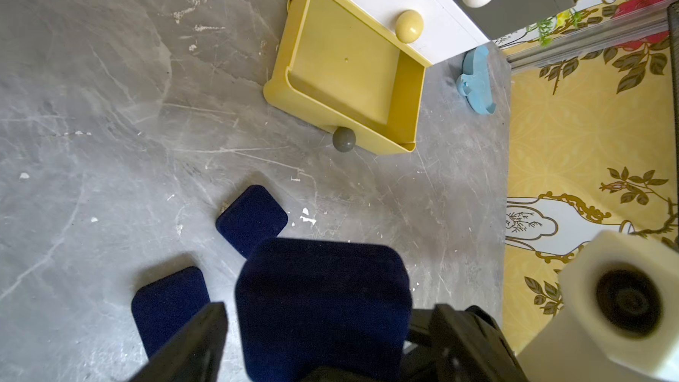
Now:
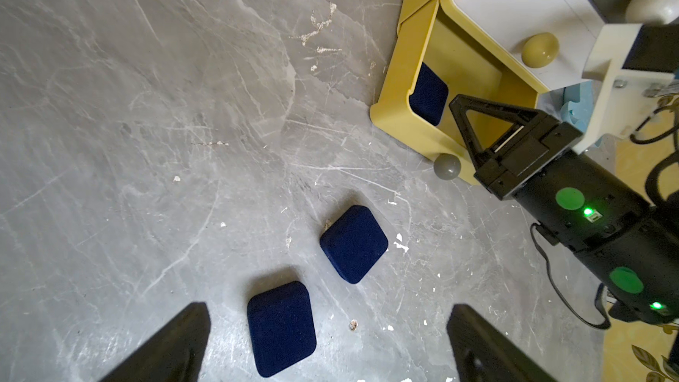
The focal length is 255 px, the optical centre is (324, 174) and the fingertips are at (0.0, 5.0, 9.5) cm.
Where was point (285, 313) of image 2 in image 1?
[175, 298]
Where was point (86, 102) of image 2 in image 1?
out of view
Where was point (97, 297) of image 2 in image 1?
out of view
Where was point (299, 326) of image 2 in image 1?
[194, 309]
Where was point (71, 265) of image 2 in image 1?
out of view
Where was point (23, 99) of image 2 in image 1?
out of view
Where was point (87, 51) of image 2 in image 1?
out of view
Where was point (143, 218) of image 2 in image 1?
out of view
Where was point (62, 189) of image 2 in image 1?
out of view
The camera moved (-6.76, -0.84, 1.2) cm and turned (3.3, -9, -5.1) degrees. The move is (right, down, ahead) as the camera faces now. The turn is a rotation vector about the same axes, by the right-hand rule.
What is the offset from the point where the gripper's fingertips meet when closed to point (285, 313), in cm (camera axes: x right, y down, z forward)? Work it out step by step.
Match in image 1: (175, 298)
Lens distortion: small
Corrected for the turn = (175, 298) rotated by (-3.3, 9, 5.1) degrees = (211, 295)
Disparity in x = 211 - 285 = -74 px
Pixels from centre = 211 - 324 = -113 px
Depth = (focal length · move right - pixels from centre · move ahead) / disparity = (255 · (-6.76) - (-113) · 1.2) / (-74) = (-1723.8 - (-135.6)) / (-74) = -1588.2 / (-74) = 21.5 cm
Right of the camera ≈ -3.3 cm
Down from the camera ≈ 11.1 cm
From the fingertips = (right, down, depth) - fingertips = (-3.3, 11.1, 21.5) - (0.0, 5.0, 9.5) = (-3.3, 6.1, 12.0) cm
Would closing now pinch that exact spot? no
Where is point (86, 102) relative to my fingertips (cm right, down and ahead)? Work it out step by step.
Match in image 1: out of view, so can't triangulate
Estimated depth ≈ 18.2 cm
Right of the camera ≈ -17.1 cm
Down from the camera ≈ -4.8 cm
From the fingertips = (right, down, depth) - fingertips = (-17.1, -4.8, 18.2) - (0.0, 5.0, 9.5) = (-17.1, -9.8, 8.7) cm
Would closing now pinch that exact spot? no
